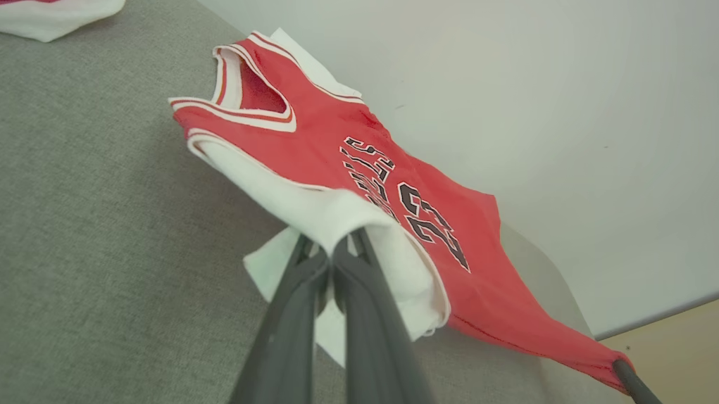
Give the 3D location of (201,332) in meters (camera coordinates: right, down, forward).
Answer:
(-0.081, 0.067, 0.166)

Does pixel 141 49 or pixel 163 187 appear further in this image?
pixel 141 49

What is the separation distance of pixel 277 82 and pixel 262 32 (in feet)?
0.838

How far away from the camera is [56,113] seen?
16.8 centimetres

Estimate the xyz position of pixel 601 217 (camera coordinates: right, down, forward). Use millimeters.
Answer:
(583, 39, 865)

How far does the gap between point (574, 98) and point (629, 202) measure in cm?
35.8

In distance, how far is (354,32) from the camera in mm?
536

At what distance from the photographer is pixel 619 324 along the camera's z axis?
1.255m

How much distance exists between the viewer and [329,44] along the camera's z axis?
545 millimetres

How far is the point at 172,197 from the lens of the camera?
191 millimetres

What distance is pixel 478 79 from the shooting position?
23.97 inches

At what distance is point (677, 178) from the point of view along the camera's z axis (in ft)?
2.609

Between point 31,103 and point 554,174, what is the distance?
847mm

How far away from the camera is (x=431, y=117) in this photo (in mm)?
650

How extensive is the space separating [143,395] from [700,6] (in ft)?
2.778

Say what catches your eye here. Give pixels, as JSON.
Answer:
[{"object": "garment", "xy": [436, 239]}]

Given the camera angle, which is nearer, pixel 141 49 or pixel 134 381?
pixel 134 381
